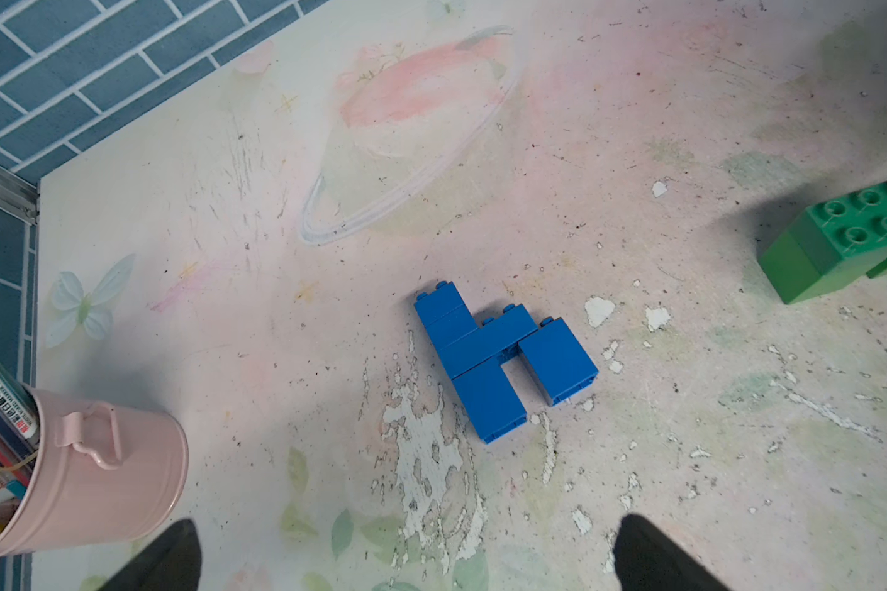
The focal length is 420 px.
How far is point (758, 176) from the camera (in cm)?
29.3
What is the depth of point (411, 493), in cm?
28.2
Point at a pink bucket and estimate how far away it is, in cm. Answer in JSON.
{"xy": [108, 480], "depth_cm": 27.2}
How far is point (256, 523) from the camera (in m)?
0.30
